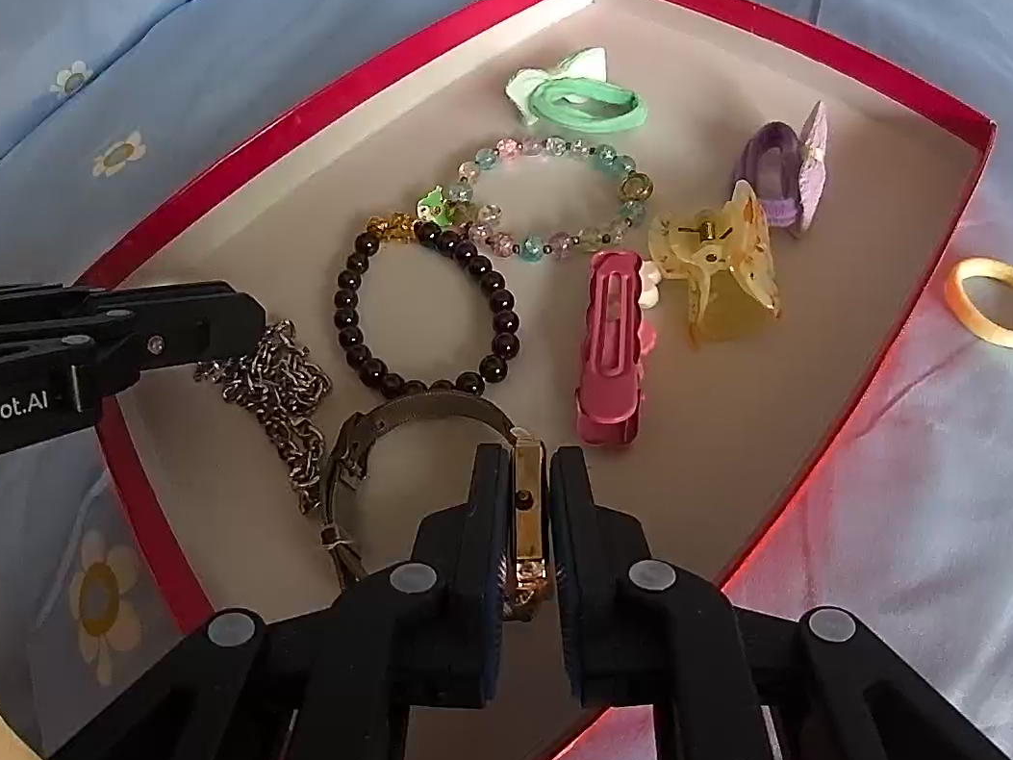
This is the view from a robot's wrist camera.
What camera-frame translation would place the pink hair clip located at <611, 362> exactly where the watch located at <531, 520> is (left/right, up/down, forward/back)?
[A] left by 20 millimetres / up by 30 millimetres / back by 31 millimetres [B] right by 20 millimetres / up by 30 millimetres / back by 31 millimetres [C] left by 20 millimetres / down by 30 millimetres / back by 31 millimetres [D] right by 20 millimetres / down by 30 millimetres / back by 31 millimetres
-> [C] left by 20 millimetres / down by 30 millimetres / back by 31 millimetres
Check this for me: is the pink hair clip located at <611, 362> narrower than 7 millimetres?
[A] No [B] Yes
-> [A] No
